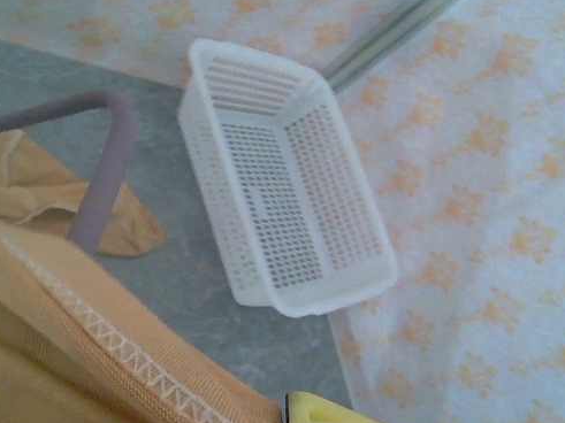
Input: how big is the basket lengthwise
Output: 14 inches
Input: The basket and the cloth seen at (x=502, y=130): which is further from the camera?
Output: the basket
